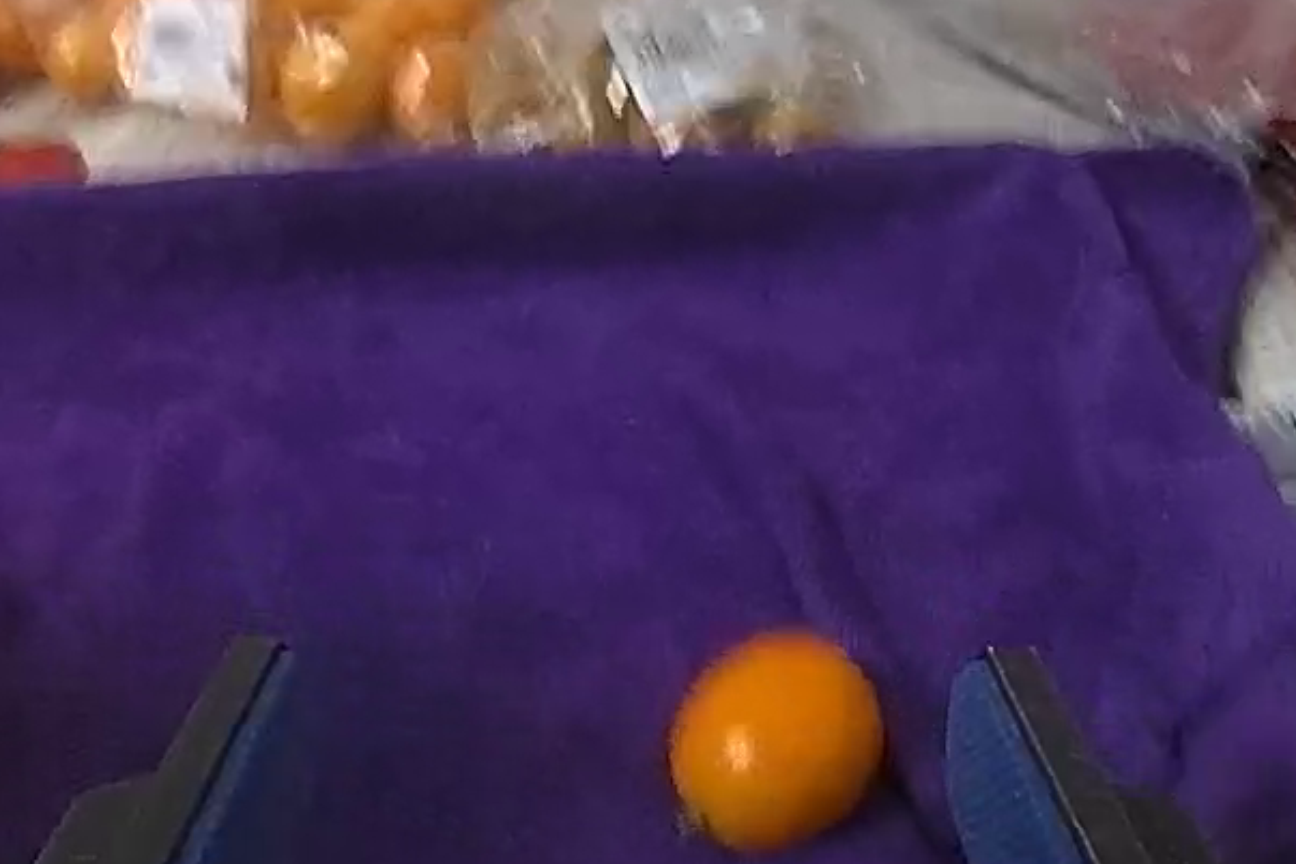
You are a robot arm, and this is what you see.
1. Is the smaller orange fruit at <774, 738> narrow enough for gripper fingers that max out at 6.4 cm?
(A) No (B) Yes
(B) Yes
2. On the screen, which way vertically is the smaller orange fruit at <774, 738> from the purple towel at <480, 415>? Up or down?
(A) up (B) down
(B) down
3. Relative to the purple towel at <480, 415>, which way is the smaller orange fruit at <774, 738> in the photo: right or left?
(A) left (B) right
(B) right
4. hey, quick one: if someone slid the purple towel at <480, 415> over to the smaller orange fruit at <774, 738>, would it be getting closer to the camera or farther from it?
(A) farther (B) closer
(B) closer
